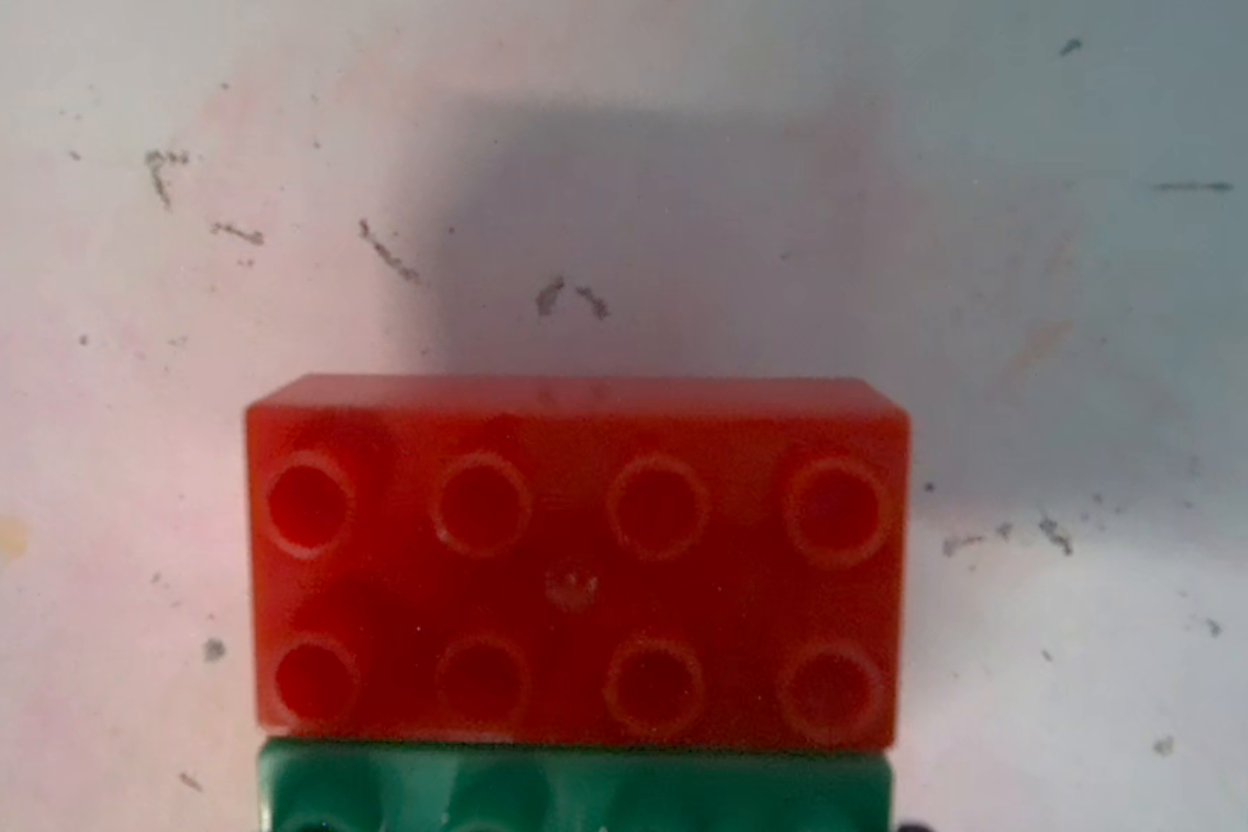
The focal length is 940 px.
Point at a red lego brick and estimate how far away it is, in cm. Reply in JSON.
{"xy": [542, 561], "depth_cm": 8.5}
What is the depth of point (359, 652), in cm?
8.7
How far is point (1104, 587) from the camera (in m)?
0.128
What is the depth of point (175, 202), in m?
0.127
